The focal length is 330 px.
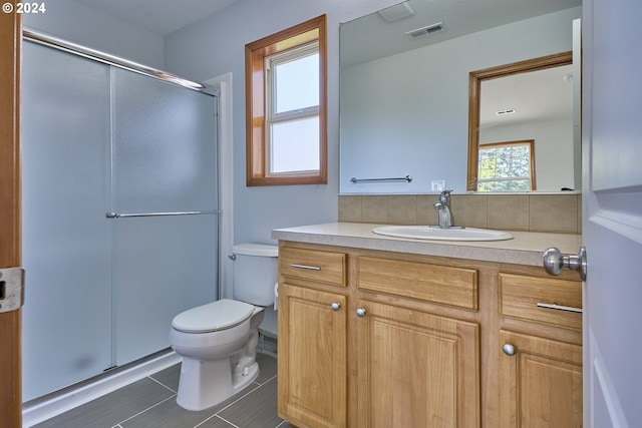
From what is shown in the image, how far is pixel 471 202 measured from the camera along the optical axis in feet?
5.13

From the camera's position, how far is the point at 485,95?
1.53 meters

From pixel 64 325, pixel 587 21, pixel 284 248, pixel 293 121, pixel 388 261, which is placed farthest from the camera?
pixel 293 121

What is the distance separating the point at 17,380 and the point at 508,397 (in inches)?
44.7

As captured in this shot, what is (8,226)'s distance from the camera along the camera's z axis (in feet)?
1.56

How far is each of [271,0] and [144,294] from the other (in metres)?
2.08

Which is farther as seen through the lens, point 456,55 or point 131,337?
point 131,337

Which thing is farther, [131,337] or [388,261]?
[131,337]

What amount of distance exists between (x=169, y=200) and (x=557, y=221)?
2.18m

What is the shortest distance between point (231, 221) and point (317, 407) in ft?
4.90

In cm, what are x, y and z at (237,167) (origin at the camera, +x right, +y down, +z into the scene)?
(-62, -34, 244)

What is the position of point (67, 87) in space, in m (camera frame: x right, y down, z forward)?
(-1.34, -0.67, 1.75)

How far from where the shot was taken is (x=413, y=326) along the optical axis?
44.4 inches

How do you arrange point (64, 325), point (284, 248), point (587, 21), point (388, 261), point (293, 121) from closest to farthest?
point (587, 21), point (388, 261), point (284, 248), point (64, 325), point (293, 121)

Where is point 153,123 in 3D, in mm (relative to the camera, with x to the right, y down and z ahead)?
(-1081, -584, 2143)

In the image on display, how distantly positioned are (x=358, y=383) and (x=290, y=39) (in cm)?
201

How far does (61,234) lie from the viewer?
5.70ft

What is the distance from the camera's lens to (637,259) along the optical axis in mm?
266

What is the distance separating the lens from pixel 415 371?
3.68 feet

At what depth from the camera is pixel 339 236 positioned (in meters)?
1.29

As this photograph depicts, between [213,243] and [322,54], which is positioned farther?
[213,243]

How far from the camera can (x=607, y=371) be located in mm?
384

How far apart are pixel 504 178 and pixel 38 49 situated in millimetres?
2309
